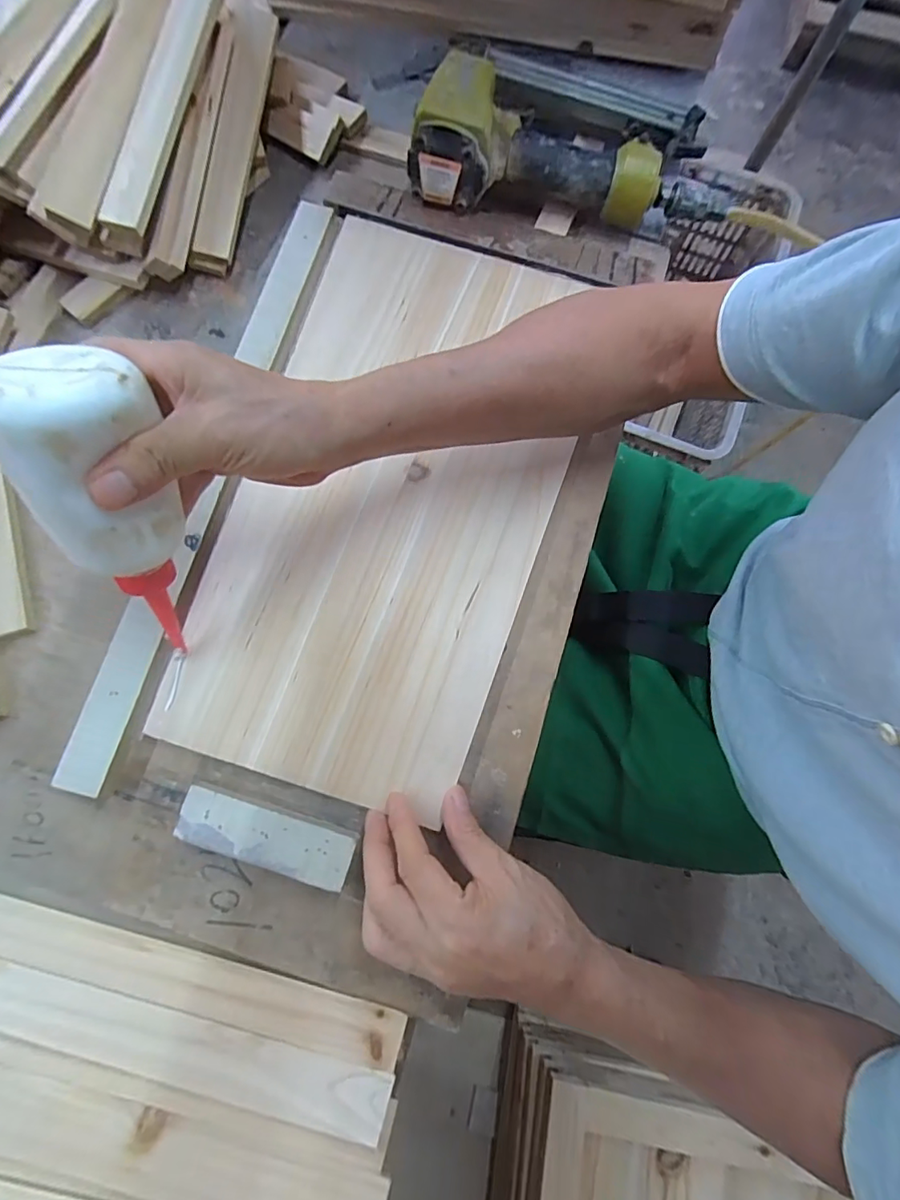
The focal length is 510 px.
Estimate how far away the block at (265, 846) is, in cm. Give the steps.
Edge pixels: (179, 811), (350, 867)
Actual span: about 10.8 cm
Span in the image = sqrt((350 - 179)^2 + (867 - 811)^2) = 180 px
Distance from the camera = focal length * actual span / span in the image = 510 * 10.8 / 180 = 30.6 cm
